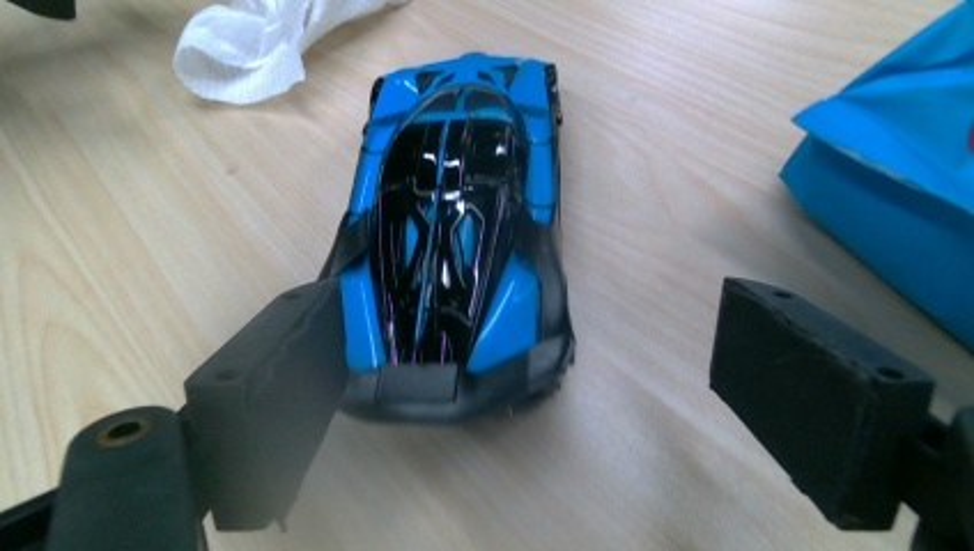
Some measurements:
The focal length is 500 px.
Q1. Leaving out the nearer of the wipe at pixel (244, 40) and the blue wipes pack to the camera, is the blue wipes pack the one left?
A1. no

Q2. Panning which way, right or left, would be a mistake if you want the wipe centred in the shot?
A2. right

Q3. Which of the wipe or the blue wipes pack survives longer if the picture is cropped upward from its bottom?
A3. the wipe

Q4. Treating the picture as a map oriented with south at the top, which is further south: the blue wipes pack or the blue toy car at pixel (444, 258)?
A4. the blue wipes pack

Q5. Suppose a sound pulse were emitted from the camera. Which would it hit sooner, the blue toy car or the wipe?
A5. the blue toy car

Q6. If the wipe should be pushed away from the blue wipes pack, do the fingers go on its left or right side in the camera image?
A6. right

